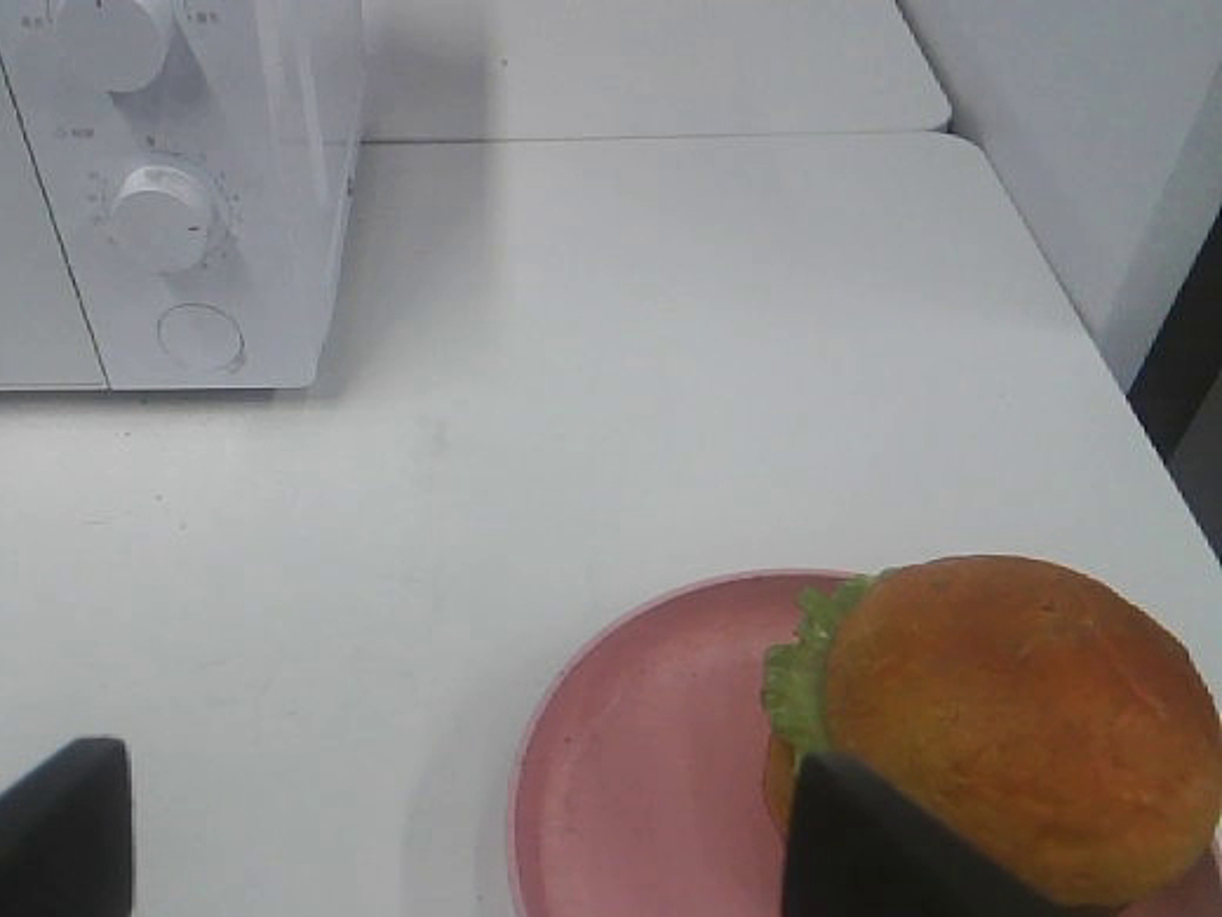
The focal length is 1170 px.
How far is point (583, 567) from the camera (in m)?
0.452
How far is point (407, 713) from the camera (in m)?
0.410
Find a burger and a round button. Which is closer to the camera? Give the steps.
Burger: pixel (995, 683), depth ≈ 29.0 cm
Round button: pixel (200, 339), depth ≈ 50.1 cm
Depths: 29.0 < 50.1
Closer to the camera: burger
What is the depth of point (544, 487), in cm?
48.3
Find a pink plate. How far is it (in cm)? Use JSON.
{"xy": [645, 840], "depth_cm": 36.5}
